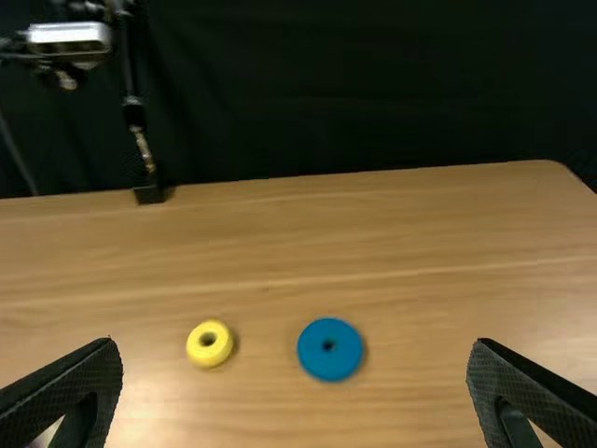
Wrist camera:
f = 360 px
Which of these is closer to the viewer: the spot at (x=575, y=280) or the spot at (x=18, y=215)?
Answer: The spot at (x=575, y=280)
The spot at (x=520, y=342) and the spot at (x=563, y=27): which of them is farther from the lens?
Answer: The spot at (x=563, y=27)
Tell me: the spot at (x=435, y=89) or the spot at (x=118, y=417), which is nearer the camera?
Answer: The spot at (x=118, y=417)
